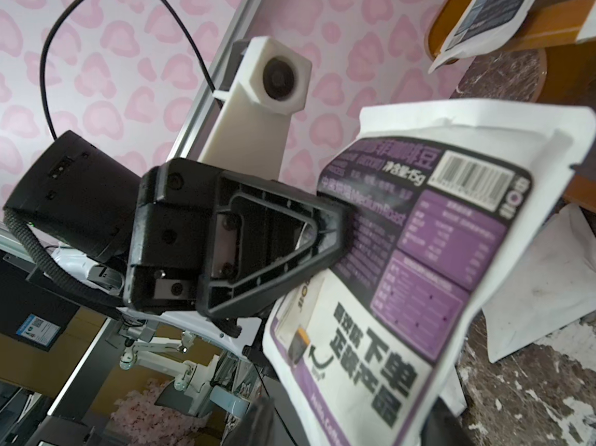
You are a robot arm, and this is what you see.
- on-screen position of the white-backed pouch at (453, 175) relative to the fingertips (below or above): above
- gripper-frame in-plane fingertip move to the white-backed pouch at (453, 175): right: 31 millimeters, up: 53 millimeters
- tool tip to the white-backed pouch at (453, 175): 70 millimeters
